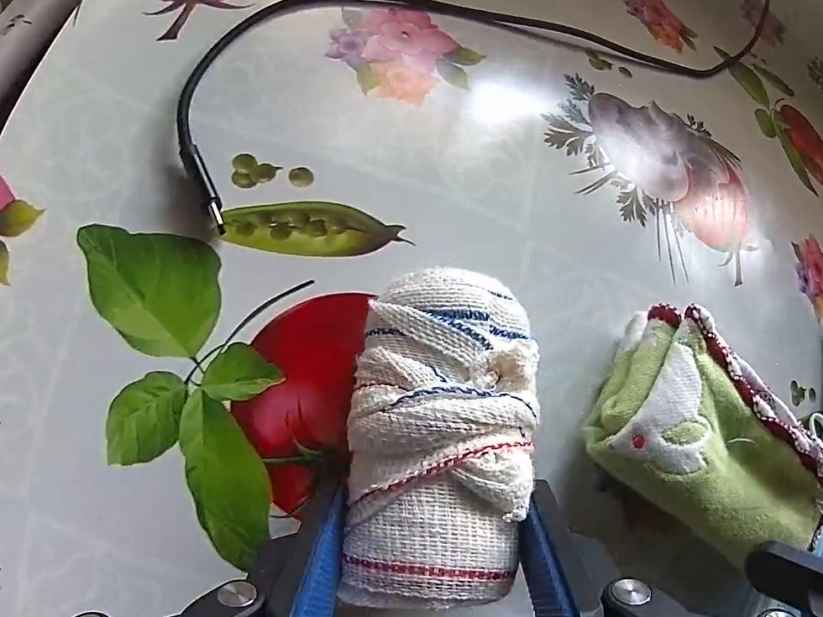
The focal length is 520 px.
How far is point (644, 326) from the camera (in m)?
0.149
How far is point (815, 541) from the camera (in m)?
0.151
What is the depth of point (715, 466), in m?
0.127
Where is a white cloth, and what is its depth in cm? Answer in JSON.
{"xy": [442, 423], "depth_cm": 9.8}
